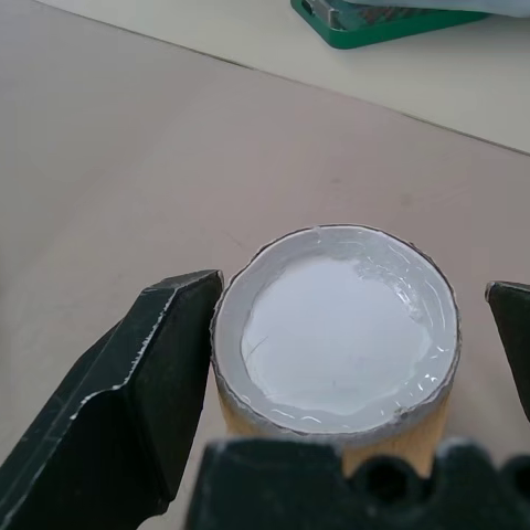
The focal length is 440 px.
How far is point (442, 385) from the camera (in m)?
0.08
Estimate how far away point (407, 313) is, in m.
0.09
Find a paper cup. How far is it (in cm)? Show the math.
Pixel: (336, 328)
Edge pixels: (216, 315), (455, 369)
Apparent size = √((455 - 216)² + (369 - 315)²) = 245 px
Actual size ≈ 4.7 cm
Distance from the camera = focal length × actual size / apparent size = 440 × 4.7 / 245 = 8.4 cm
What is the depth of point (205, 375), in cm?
9.2
